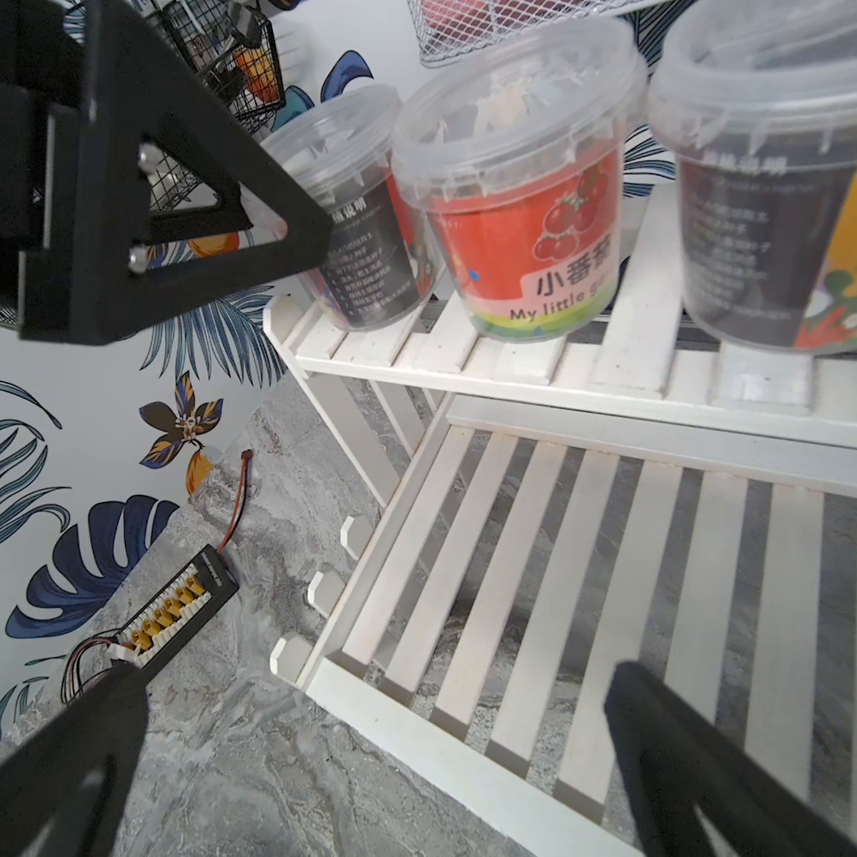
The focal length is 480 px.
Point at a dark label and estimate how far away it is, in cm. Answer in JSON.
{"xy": [368, 287], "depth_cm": 18.9}
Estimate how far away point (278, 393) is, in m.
0.694
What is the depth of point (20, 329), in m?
0.106
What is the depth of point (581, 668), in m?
0.235
